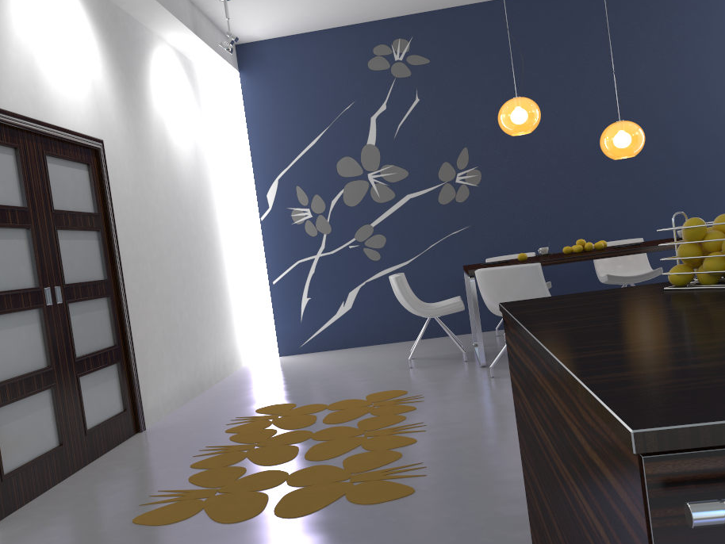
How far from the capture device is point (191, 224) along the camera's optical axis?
6500 millimetres

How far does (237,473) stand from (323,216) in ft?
14.7

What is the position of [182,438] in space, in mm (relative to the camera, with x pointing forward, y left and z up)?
(4555, 1166, -1078)

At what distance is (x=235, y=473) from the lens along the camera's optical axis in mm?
3602

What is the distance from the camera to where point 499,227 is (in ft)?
24.8

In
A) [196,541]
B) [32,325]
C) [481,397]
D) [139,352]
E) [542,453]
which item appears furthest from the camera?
[139,352]

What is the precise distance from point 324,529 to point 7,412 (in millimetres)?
1863

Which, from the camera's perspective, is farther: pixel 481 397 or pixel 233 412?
pixel 233 412

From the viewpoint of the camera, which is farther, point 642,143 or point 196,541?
point 642,143

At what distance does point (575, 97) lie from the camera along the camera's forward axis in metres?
7.43

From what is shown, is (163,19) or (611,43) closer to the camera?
(163,19)

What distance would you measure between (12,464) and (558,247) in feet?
18.6

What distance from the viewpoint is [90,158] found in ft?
15.6

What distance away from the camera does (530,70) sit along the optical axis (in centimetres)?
747

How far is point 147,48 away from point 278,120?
201 cm

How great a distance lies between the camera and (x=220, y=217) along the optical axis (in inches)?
291

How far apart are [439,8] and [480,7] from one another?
17.2 inches

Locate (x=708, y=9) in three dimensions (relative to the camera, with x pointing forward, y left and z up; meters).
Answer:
(7.26, -3.56, 2.70)

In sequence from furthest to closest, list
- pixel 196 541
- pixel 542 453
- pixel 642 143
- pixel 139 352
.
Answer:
pixel 642 143 > pixel 139 352 > pixel 196 541 > pixel 542 453

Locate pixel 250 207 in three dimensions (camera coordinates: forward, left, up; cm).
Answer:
(815, 130, 75)

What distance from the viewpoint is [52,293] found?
4.07 metres

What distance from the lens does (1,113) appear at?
375 centimetres

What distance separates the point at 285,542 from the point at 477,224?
542cm
